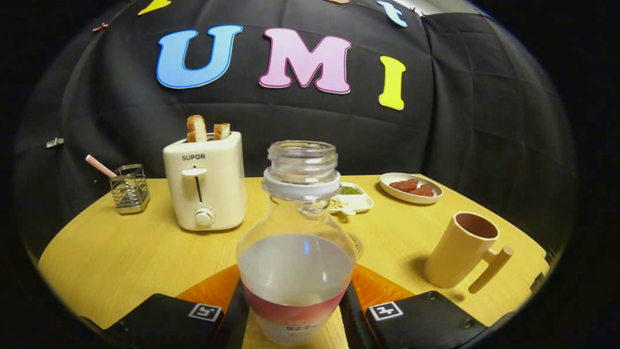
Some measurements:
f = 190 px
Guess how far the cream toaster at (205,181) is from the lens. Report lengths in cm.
24.4
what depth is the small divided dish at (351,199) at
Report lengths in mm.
422
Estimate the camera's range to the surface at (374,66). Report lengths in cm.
67.8
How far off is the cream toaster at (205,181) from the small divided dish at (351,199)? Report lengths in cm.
30.3
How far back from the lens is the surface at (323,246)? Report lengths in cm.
8.4
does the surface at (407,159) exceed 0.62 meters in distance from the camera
yes
